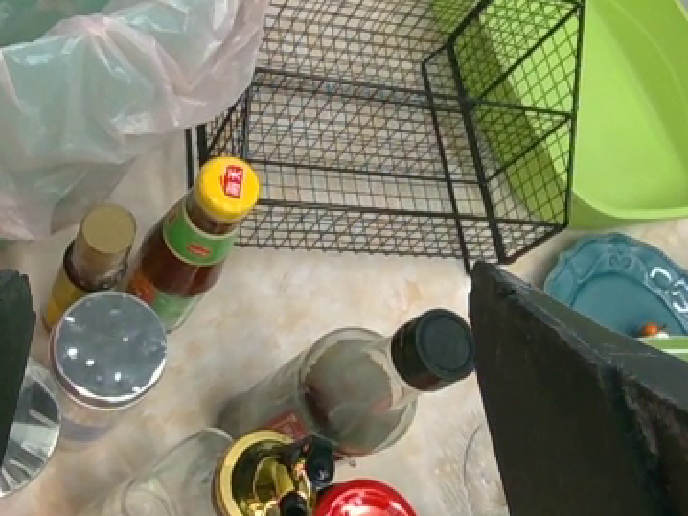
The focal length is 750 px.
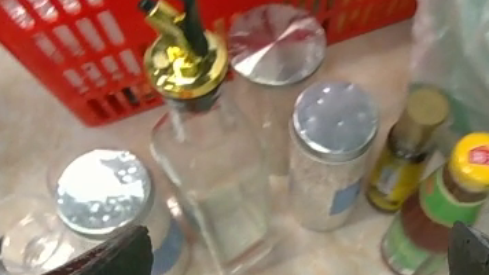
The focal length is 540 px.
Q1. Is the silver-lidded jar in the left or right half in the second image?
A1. right

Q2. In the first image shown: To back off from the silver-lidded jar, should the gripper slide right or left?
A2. right

